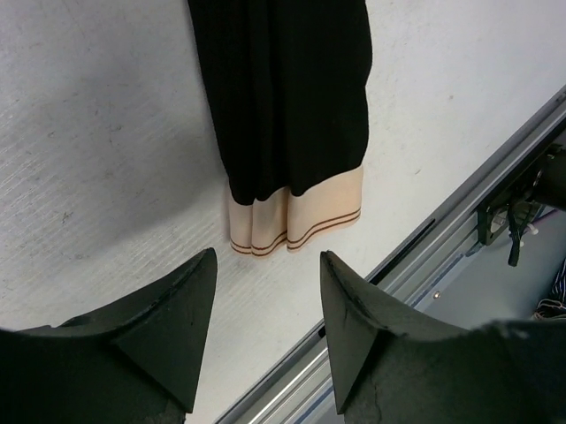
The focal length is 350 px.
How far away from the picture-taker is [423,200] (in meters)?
0.29

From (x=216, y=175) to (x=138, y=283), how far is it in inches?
2.65

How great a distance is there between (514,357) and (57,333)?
0.223 ft

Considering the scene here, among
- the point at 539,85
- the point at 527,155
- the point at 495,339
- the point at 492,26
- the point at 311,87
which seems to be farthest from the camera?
the point at 527,155

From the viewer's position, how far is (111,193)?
0.488 feet

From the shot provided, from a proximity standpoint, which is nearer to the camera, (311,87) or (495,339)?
(495,339)

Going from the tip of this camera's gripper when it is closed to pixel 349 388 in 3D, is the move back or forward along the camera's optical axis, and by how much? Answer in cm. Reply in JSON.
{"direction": "back", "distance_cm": 6.3}

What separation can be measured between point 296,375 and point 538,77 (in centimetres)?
34.1

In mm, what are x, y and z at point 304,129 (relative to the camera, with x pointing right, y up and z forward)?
(11, 41, 164)

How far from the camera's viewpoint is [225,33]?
0.460ft

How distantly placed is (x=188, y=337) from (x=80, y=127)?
0.297 ft

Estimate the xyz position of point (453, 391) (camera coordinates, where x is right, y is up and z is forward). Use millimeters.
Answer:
(21, -22, 42)

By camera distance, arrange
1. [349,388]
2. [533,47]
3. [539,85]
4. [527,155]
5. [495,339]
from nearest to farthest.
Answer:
[495,339]
[349,388]
[533,47]
[539,85]
[527,155]

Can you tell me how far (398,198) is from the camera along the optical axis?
0.876ft

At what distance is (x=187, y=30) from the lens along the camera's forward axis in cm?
13.8

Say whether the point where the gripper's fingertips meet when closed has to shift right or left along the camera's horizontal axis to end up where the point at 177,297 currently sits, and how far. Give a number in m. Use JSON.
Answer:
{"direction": "left", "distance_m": 0.023}

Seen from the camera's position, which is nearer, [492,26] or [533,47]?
[492,26]

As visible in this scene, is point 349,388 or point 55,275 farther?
point 55,275

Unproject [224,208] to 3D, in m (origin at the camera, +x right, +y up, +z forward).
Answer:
(-0.030, 0.004, 0.184)

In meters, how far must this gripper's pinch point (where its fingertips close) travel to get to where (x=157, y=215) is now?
0.06

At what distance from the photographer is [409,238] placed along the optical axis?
30.6 cm

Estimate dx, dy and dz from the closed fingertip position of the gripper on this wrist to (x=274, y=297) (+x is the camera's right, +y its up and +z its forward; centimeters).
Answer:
(0.1, -3.8, 8.6)

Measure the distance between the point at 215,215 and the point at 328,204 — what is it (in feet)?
0.20

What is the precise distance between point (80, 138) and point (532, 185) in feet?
1.38

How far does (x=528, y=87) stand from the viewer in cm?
30.6

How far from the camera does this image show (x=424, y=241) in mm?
323

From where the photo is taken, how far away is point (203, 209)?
177 millimetres
